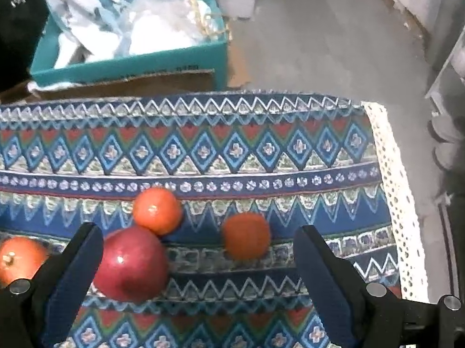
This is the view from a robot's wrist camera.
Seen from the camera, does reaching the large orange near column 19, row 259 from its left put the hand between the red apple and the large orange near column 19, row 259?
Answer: no
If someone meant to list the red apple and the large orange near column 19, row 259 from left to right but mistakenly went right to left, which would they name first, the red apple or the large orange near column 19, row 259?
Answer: the red apple
